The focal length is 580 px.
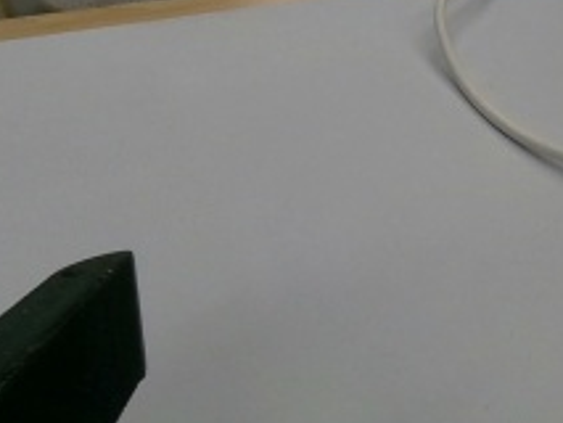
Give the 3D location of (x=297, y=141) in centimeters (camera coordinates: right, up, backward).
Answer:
(0.9, 3.7, -30.8)

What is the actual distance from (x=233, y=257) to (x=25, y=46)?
25.8cm

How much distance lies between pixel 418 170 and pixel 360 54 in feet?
0.44

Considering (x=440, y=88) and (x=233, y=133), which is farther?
(x=440, y=88)

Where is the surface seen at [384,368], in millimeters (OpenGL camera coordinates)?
(36, -55, -196)

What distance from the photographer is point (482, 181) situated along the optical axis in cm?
27.6

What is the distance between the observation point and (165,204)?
27.0cm

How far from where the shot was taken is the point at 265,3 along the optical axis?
1.623 ft

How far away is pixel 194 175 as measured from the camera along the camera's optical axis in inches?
11.29

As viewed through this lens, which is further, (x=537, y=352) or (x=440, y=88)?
(x=440, y=88)

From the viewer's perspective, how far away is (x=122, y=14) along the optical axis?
0.48 m

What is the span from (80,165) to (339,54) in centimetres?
18.7

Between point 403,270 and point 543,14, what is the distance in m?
0.32

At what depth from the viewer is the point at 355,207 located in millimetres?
264

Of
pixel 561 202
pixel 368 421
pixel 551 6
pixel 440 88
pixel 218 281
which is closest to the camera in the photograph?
pixel 368 421

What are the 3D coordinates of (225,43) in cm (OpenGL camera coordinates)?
(-3.7, 11.5, -40.4)

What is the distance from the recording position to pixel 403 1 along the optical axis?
0.46m

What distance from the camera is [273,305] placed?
22.1 cm

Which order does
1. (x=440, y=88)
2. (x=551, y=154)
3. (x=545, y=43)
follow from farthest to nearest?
(x=545, y=43)
(x=440, y=88)
(x=551, y=154)

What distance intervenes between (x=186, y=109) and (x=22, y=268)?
0.442 feet

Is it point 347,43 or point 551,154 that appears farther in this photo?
point 347,43

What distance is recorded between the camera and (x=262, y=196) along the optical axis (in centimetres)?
27.2

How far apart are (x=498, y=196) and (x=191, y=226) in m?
0.14
